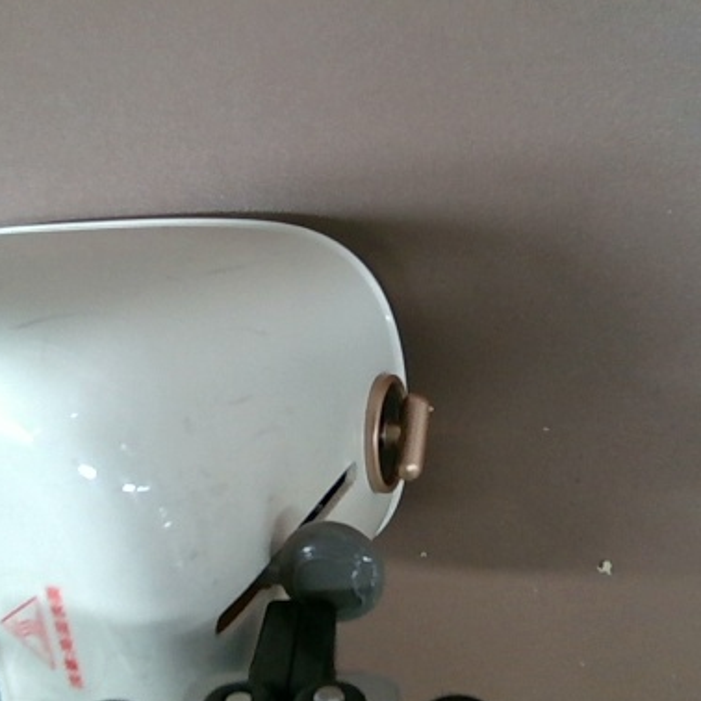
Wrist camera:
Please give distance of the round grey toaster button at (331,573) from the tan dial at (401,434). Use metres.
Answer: Approximately 0.092 m
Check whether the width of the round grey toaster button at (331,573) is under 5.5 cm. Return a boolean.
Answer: True
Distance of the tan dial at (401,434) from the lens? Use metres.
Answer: Approximately 0.237 m
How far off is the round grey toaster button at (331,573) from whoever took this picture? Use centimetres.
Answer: Approximately 15.0 cm
